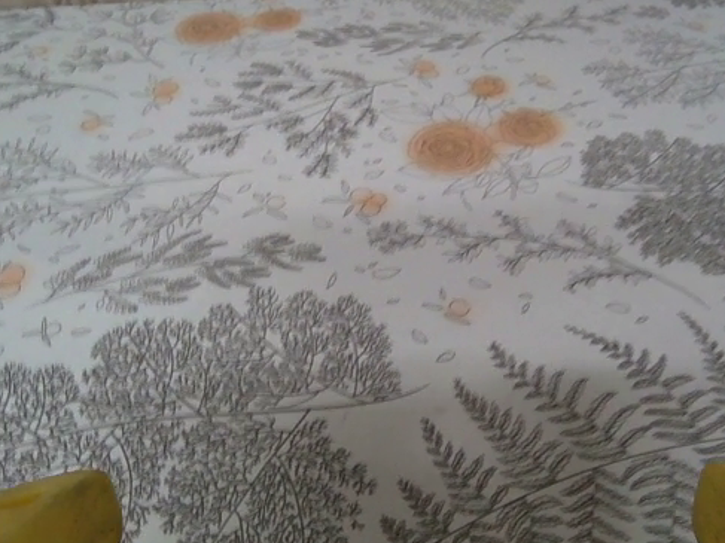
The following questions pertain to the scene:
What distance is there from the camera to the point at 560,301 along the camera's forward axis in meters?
0.213

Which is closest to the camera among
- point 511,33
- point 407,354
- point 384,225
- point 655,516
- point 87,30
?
point 655,516

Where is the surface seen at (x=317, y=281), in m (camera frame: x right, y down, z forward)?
(-0.017, 0.004, 0.226)

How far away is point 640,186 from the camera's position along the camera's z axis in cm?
25.0

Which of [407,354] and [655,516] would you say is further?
[407,354]

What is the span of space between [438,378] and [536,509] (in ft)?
0.168

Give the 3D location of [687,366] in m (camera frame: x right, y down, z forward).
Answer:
(0.112, 0.033, 0.192)

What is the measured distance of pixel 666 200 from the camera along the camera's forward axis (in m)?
0.244

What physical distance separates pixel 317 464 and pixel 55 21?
1.104 feet

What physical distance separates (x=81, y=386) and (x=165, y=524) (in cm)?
6.0

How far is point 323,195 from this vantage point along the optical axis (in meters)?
0.256

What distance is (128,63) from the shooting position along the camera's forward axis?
1.101 feet

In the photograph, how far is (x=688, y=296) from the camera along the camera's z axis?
0.691 ft

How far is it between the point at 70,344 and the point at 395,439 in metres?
0.121

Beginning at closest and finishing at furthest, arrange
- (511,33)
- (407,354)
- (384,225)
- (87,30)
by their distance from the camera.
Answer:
(407,354)
(384,225)
(511,33)
(87,30)

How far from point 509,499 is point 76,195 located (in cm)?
22.0

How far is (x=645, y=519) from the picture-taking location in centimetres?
16.1

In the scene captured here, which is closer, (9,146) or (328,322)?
(328,322)

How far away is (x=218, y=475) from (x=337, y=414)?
1.59 inches

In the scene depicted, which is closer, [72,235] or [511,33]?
[72,235]

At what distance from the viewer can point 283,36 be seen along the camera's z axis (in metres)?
0.347

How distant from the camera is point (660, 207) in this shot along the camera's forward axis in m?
0.242

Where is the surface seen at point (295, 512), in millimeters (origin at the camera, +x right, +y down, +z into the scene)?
(-19, 70, 170)
